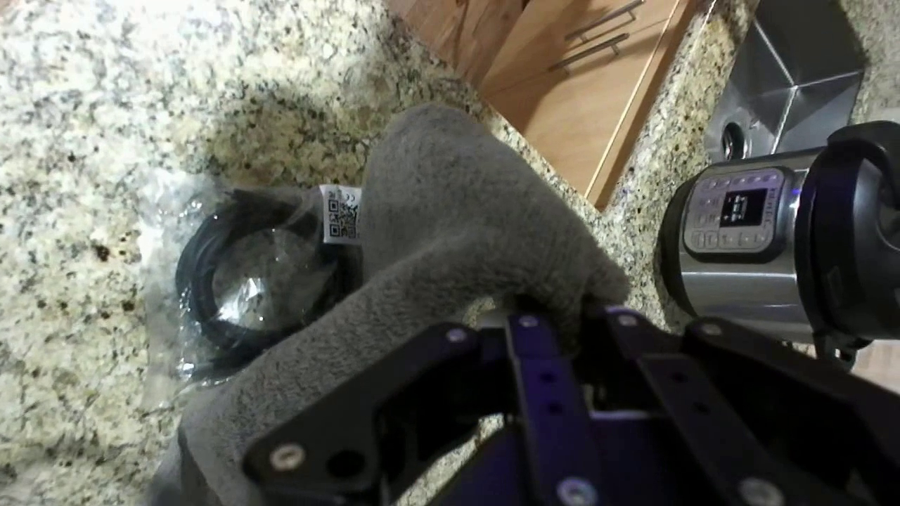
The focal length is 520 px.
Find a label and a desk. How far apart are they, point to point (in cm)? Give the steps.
Label: at (343, 213), depth ≈ 43.2 cm
Desk: at (77, 281), depth ≈ 36.0 cm
Gap in the image plane ≈ 17.8 cm
Depth gap = 43.2 − 36.0 = 7.2 cm
Straight-line distance = √(gap in the image plane² + depth gap²) = √(17.8² + 7.2²) = 19.2 cm
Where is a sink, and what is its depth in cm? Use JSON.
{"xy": [820, 113], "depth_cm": 114.3}
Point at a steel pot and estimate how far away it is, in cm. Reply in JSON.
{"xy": [735, 292], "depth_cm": 61.1}
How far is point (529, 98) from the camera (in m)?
1.14
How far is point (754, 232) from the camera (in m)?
0.56
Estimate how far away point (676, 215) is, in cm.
67.4
